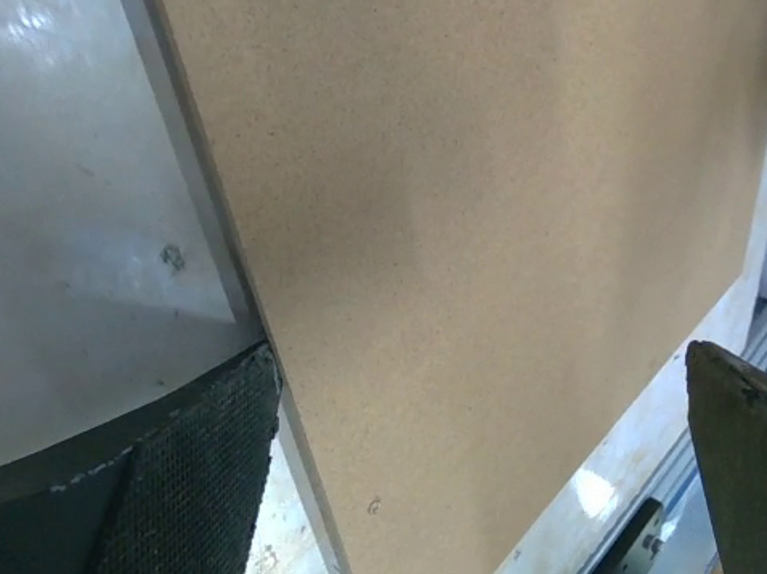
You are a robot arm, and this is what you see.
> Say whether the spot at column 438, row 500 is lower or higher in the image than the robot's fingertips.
The spot at column 438, row 500 is lower in the image.
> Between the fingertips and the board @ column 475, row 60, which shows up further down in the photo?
In the photo, the fingertips appear further down.
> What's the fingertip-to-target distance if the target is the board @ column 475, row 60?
Around 7.6 centimeters to the board @ column 475, row 60.
